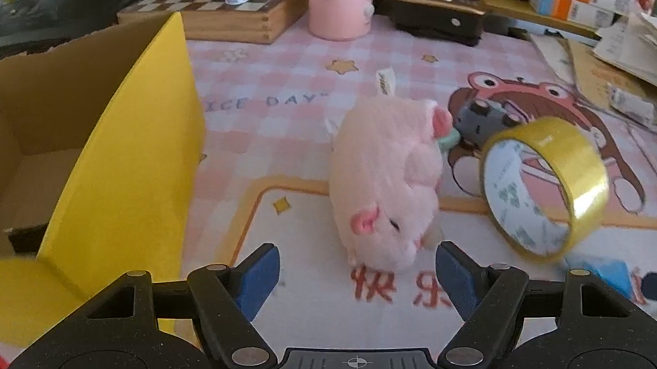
### Which half of a mirrored copy of this photo contains the part of the yellow-sided cardboard box at [113, 147], right or left?
right

### With col = 1 - int(2 * x / width), which index would the yellow-sided cardboard box at [113, 147] get, column 1 or column 0?
column 1

